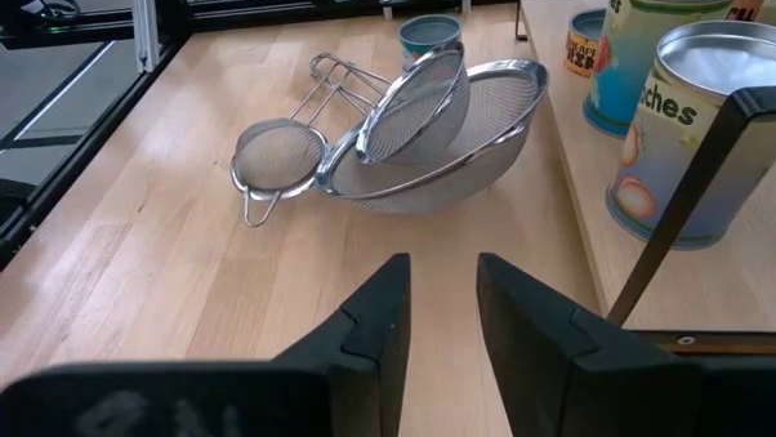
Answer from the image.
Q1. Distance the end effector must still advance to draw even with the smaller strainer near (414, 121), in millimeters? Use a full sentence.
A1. The approach depth from the fingertips to the smaller strainer near (414, 121) is about 222 mm.

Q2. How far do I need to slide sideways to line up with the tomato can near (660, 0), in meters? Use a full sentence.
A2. Measured sideways from the fingers, the position of the tomato can near (660, 0) is 0.124 m right.

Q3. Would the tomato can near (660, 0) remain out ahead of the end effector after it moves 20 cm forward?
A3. No.

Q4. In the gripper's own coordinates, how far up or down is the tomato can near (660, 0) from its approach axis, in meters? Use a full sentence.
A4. The TCP, moving up or down in the gripper frame to center on the tomato can near (660, 0), needs to go 0.082 m up.

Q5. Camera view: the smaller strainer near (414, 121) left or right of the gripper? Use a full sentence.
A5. In the photo, the smaller strainer near (414, 121) is found to the left of the gripper.

